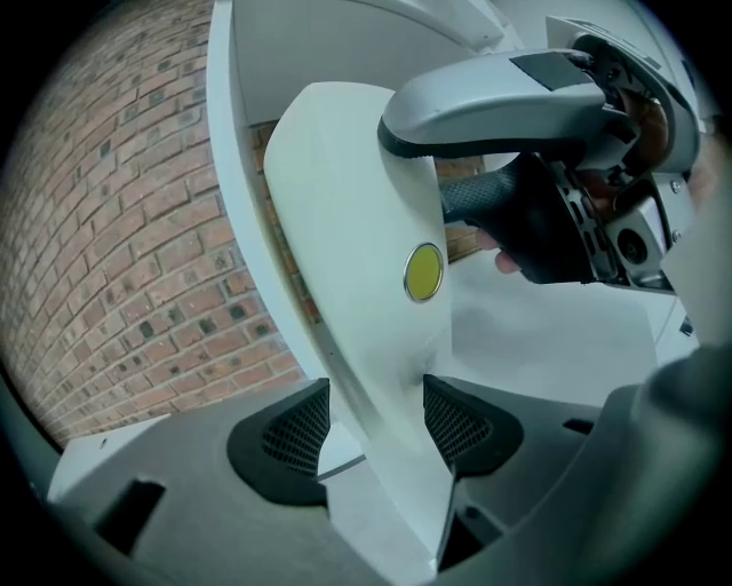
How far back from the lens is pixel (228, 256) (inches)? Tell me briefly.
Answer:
Pixel (228, 256) has a depth from the camera of 11.8 inches.
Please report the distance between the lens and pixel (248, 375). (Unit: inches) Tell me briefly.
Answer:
The depth at pixel (248, 375) is 15.0 inches.
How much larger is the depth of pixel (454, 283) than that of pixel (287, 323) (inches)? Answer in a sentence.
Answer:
In this image, pixel (454, 283) is behind pixel (287, 323) by roughly 14.4 inches.
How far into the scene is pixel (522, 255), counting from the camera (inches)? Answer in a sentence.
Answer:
Relative to the camera, pixel (522, 255) sits at a depth of 3.3 inches.
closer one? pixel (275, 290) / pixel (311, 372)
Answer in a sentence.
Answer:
For pixel (275, 290) versus pixel (311, 372), closer to the camera is pixel (275, 290).
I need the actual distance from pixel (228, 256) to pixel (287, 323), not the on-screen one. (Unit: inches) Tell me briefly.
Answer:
The distance of pixel (228, 256) from pixel (287, 323) is about 13.1 inches.
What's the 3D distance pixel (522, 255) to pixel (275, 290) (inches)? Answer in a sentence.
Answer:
The real-world distance between pixel (522, 255) and pixel (275, 290) is approximately 5.8 inches.
